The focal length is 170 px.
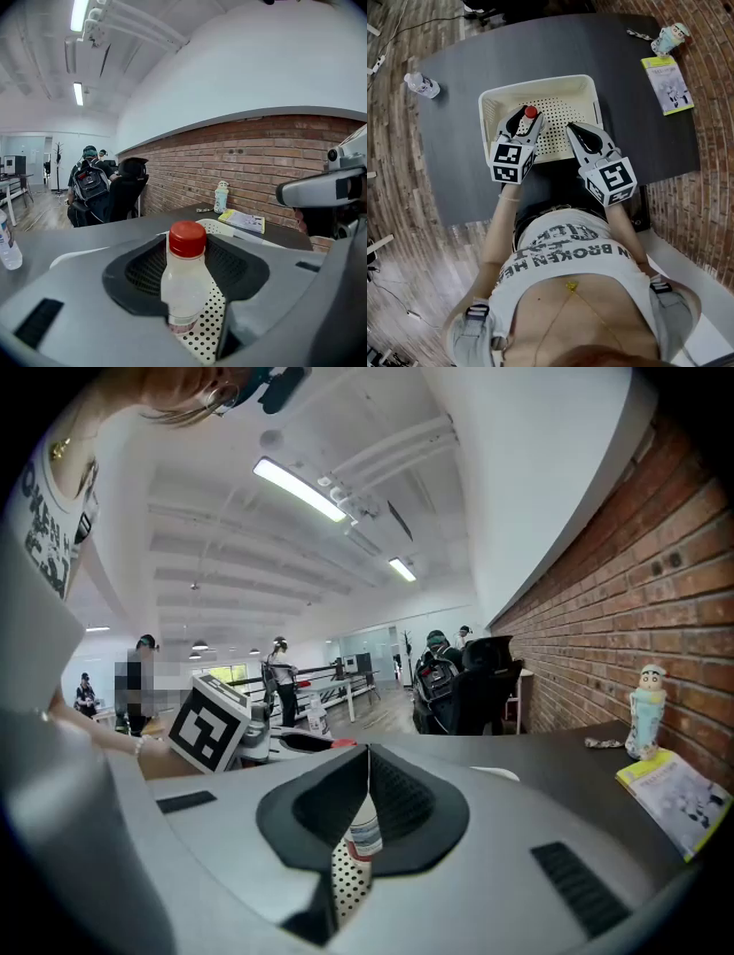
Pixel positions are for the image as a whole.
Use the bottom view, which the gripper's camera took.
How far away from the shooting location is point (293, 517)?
7.183 feet

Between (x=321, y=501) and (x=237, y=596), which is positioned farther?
(x=237, y=596)

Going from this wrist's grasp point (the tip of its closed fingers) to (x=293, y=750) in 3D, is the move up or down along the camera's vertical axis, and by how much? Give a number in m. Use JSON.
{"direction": "down", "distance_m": 0.040}

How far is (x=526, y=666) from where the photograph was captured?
4.500 feet

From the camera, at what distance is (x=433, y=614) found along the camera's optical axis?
14.948ft

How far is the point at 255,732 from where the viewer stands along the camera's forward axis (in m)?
0.138

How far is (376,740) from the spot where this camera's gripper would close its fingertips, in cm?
62.0

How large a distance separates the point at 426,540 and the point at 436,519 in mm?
600

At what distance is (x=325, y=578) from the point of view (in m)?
4.829

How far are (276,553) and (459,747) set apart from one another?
172.48 inches

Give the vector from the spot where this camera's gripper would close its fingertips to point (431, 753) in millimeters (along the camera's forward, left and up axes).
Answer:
(393, -207, -247)

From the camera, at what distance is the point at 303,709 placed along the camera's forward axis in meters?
3.817

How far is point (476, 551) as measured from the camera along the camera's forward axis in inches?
88.92

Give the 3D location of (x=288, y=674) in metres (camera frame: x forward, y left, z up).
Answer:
(2.601, 1.285, -0.226)

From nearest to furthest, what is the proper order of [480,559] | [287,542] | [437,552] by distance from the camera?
[480,559], [287,542], [437,552]

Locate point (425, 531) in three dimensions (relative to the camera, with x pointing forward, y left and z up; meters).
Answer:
(2.660, -1.034, 2.339)

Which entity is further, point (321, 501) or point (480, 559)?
point (480, 559)

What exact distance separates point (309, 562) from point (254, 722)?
14.954 feet

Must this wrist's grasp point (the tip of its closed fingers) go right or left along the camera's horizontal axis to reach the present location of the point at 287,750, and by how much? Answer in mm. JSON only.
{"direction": "left", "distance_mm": 75}

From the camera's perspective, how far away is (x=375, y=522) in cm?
191.0

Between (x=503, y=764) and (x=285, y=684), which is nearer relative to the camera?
(x=503, y=764)

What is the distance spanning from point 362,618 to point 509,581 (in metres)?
4.658

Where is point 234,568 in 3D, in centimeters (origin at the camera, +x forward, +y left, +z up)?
(318.4, 316.3, 214.6)

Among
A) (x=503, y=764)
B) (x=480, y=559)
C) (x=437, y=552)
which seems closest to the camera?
(x=503, y=764)

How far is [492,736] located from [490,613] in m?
2.741

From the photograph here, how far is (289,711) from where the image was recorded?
250.0cm

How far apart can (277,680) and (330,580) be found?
3.656m
